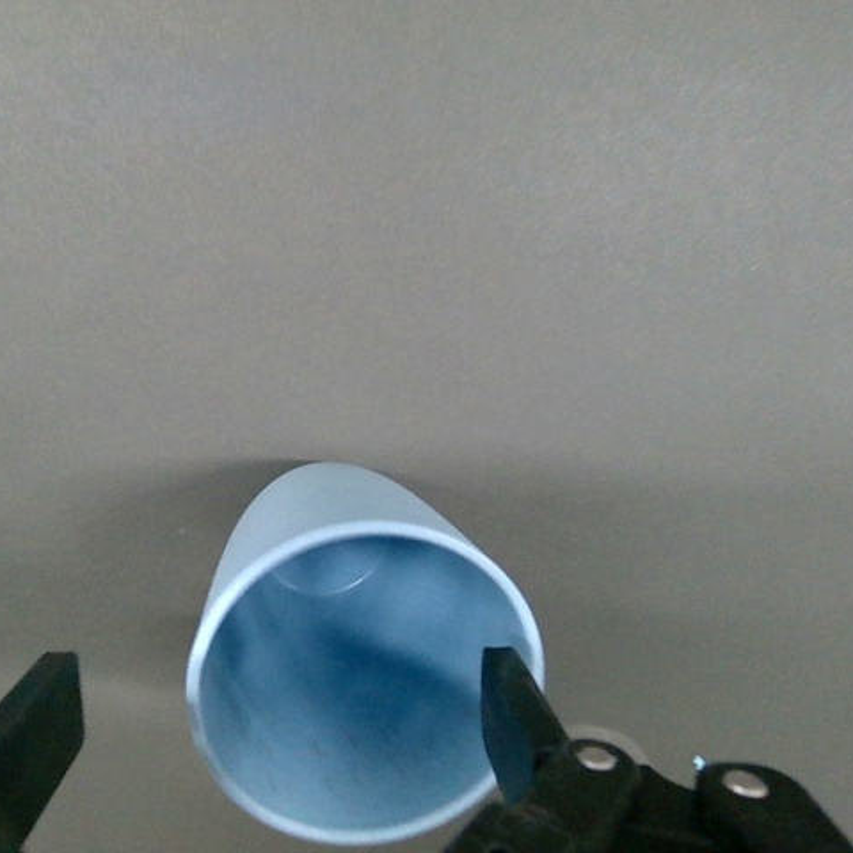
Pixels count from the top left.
1. Checking alignment with the small pale-blue plastic cup at (x=358, y=685): does the arm go left or right?
A. right
B. left
A
2. What's the forward offset of the small pale-blue plastic cup at (x=358, y=685) from the fingertips along the tool axis?
A. 6.9 centimeters
B. 11.8 centimeters
C. 4.0 centimeters
C
